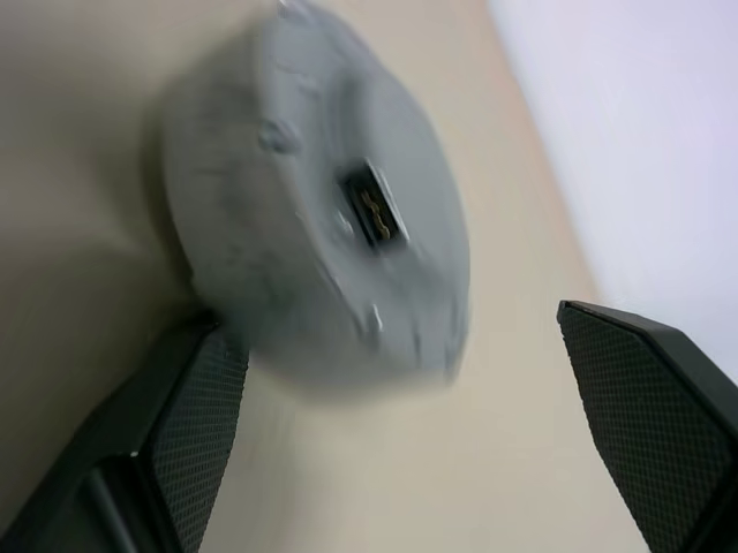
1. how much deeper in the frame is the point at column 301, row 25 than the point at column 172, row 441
Approximately 2.4 cm.
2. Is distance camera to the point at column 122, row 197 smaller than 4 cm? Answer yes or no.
no
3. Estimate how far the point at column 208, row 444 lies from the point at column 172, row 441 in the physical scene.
Close to 1.2 cm.
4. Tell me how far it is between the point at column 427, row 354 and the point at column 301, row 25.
Estimated: 6.9 cm.
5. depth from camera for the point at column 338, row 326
I'd estimate 7.4 cm.
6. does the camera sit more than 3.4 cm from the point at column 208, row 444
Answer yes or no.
yes
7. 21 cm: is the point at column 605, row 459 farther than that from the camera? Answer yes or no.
no
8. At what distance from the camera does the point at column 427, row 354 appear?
The depth is 9.2 cm.
